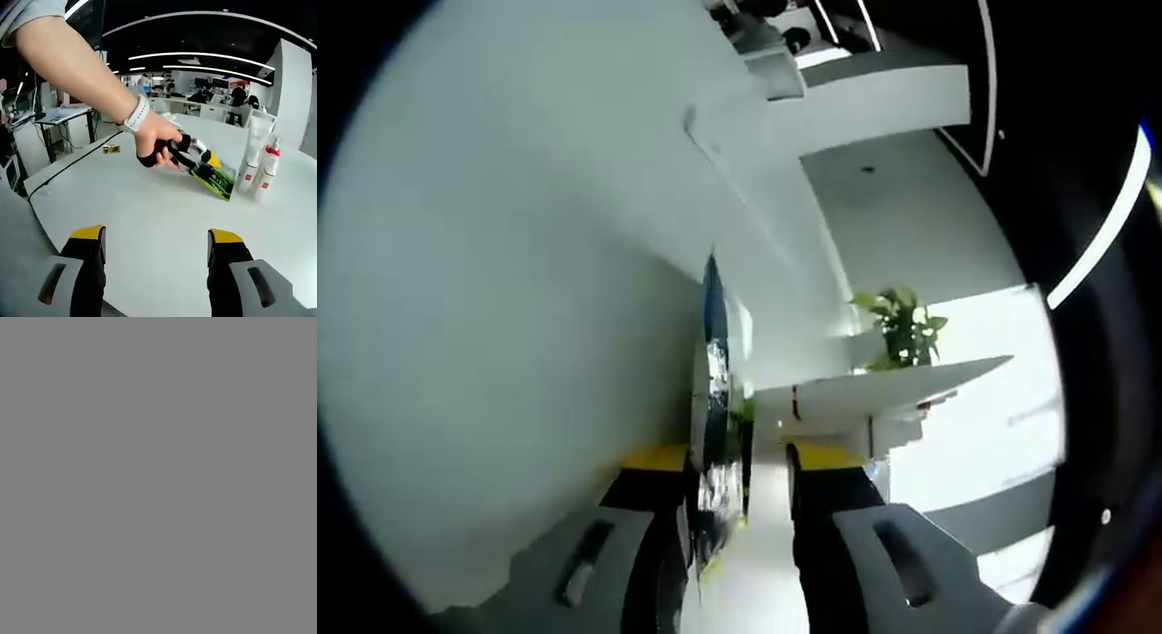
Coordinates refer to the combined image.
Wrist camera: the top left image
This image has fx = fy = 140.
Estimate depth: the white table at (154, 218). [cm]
24.2 centimetres
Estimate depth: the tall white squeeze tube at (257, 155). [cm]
25.2 centimetres
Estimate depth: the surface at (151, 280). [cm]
13.7 centimetres
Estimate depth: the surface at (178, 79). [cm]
503.9 centimetres
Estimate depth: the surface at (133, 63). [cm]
482.5 centimetres
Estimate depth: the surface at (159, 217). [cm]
24.4 centimetres
